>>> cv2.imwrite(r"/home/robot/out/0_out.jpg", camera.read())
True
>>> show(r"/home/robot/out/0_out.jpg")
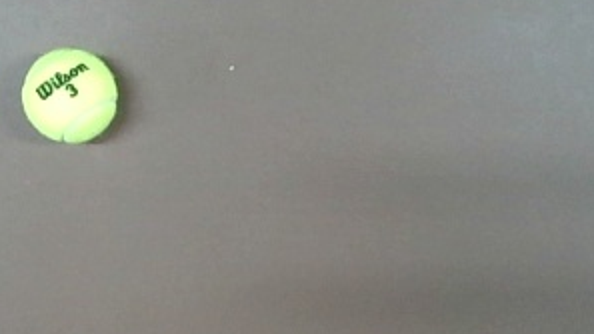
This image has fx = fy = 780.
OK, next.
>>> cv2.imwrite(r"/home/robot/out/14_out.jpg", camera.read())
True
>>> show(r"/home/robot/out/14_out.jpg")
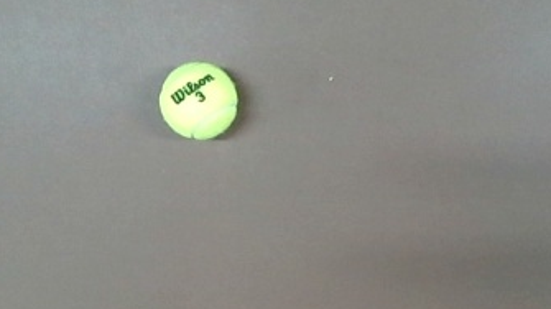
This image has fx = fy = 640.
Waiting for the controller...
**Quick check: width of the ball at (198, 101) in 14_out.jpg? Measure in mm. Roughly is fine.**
70

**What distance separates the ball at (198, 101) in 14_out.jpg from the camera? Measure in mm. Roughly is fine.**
549

